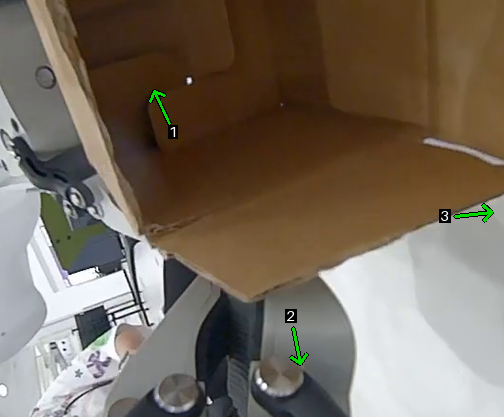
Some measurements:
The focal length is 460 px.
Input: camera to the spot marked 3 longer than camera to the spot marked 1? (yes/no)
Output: no
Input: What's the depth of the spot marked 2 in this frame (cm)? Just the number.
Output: 9.0
